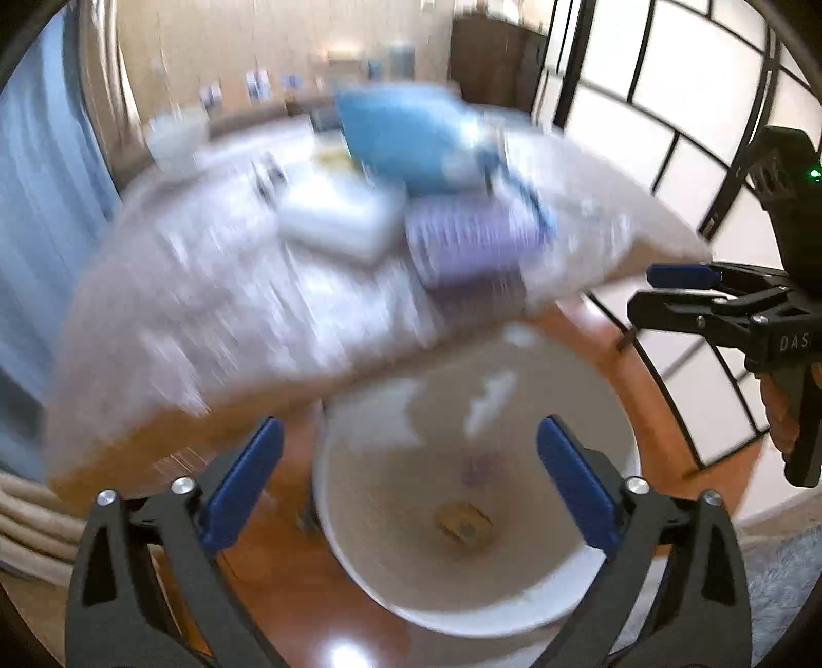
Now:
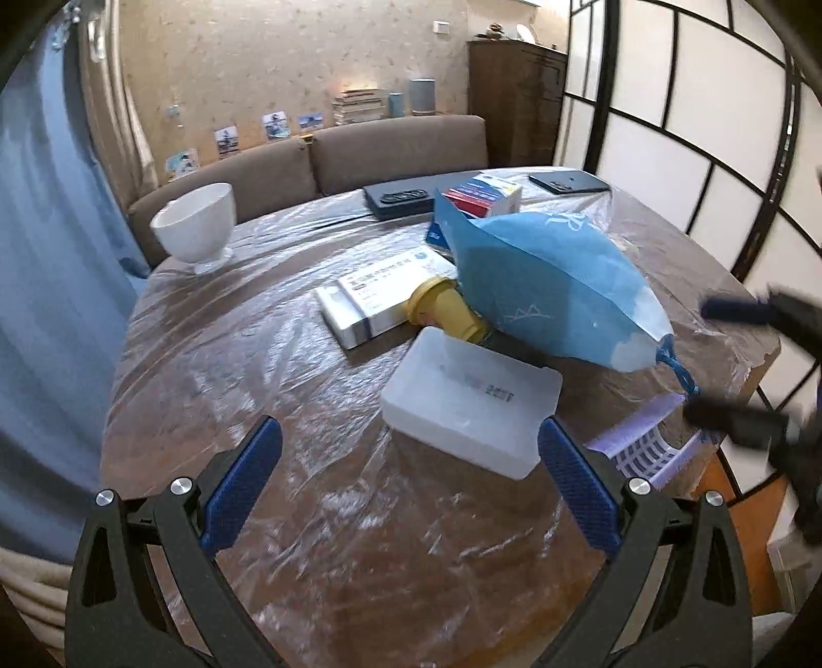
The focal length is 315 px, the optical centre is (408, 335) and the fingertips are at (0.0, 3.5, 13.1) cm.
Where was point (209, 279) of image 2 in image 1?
[182, 181]
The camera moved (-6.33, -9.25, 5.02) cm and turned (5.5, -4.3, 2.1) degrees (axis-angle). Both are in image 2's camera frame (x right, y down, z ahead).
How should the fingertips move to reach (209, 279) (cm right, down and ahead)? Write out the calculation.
Same point in image 1: (182, 181)
Lens distortion: too large to triangulate
Depth by eye ≈ 25.0 cm
Right of the camera ≈ -18.7 cm
Down from the camera ≈ -5.2 cm
Offset = (right, down, depth) − fingertips = (-18.7, -5.2, 25.0) − (0.0, 3.5, 13.1) = (-18.7, -8.7, 11.9) cm
Would the fingertips close on that exact spot? no
